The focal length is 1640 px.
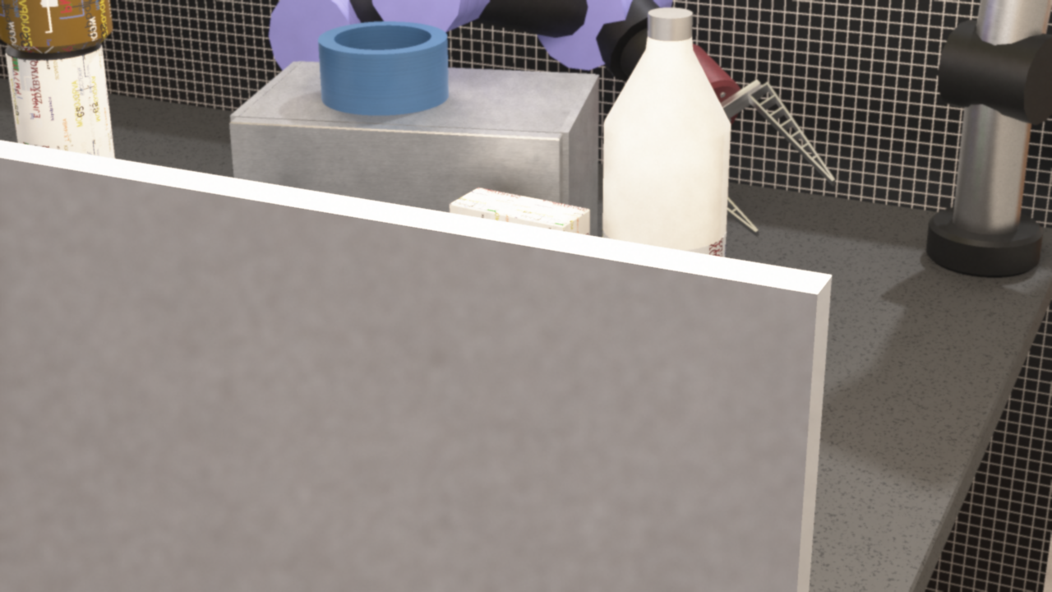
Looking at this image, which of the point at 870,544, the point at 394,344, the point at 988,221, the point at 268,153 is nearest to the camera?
the point at 394,344

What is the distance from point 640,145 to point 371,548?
0.43 metres

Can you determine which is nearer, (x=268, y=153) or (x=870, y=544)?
(x=870, y=544)

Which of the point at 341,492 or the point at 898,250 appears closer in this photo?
the point at 341,492

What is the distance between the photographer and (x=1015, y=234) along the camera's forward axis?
1483mm

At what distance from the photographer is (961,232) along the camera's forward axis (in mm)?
1490

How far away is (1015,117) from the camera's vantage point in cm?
143.0

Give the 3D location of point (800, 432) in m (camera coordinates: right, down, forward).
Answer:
(0.108, 0.054, 0.644)

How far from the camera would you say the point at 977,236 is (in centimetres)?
148.0

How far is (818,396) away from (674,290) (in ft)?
0.23

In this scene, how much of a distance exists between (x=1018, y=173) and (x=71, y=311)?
950 millimetres

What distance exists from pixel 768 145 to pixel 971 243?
0.39m

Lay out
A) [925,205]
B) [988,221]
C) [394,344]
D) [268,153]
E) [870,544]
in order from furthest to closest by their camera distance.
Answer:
[925,205]
[988,221]
[268,153]
[870,544]
[394,344]

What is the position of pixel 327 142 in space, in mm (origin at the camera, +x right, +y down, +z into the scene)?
(-149, -115, 1234)

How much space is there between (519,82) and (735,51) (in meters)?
0.52

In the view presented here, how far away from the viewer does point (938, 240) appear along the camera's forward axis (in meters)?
1.50

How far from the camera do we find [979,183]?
1.47 meters

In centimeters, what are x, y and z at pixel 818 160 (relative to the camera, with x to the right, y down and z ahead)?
(24.8, -11.5, 139.5)

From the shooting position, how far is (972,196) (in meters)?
1.48

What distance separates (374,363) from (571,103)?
0.59 meters

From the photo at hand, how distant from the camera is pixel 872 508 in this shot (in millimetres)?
1116

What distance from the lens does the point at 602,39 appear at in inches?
58.91

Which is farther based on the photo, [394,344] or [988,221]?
[988,221]
